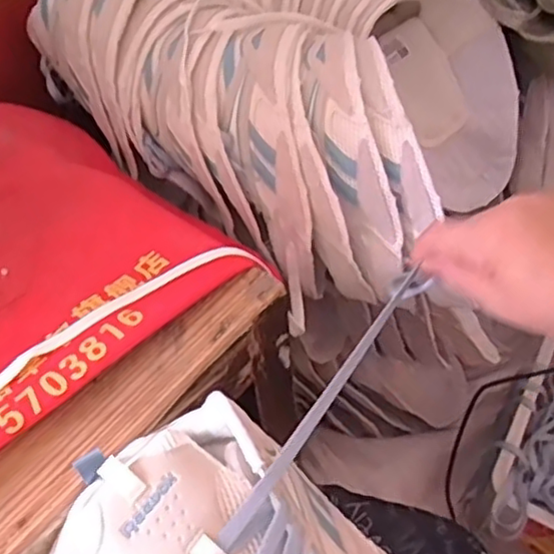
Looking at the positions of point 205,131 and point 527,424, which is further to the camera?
point 527,424

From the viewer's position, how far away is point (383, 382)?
2.479 feet

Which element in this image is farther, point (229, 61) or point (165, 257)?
point (229, 61)

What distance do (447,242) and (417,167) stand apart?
0.104 metres

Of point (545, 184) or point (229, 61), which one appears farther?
point (545, 184)

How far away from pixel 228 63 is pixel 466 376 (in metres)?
0.561

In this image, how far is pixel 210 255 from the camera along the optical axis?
45.6 cm

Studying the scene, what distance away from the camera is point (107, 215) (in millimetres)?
484

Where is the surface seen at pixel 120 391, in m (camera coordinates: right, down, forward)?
(-0.096, 0.070, 0.394)

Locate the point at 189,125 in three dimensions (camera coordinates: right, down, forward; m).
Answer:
(-0.071, -0.124, 0.517)

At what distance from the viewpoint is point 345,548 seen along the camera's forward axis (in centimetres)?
35.6

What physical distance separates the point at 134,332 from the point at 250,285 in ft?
0.280

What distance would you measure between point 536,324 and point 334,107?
218mm

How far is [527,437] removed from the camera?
734 millimetres

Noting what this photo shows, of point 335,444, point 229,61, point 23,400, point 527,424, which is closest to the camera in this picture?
point 23,400

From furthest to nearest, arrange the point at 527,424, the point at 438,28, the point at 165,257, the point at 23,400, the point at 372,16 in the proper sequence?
1. the point at 527,424
2. the point at 438,28
3. the point at 372,16
4. the point at 165,257
5. the point at 23,400

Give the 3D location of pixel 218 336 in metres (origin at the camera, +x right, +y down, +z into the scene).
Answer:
(-0.038, 0.038, 0.422)

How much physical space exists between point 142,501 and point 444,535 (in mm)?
188

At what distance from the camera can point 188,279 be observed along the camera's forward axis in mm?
443

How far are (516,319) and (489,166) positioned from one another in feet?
1.124

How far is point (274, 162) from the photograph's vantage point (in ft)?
1.644

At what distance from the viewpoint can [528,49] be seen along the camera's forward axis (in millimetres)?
636

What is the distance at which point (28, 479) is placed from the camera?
368mm
